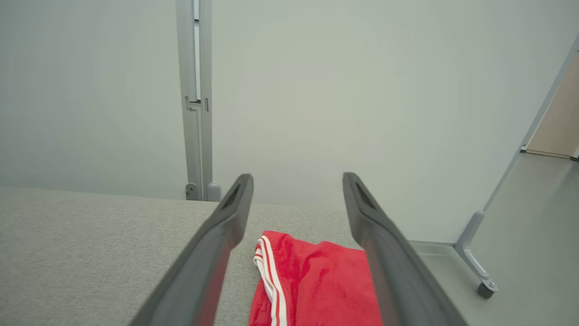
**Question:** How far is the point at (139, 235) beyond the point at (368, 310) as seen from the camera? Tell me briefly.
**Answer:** The point at (139, 235) sits 8.4cm further back.

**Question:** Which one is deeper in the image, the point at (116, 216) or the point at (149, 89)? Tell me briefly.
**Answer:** The point at (149, 89) is more distant.

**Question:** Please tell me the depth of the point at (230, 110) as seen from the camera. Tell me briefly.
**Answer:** Looks like 62.7cm.

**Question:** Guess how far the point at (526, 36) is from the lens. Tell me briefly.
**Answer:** That's 57.5cm.

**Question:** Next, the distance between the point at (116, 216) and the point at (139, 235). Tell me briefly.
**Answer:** 7.1cm or so.

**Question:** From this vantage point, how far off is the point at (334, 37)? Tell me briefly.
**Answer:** The point at (334, 37) sits about 56.5cm away.

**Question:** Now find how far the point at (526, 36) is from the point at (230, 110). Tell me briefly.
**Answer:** 85.0cm or so.

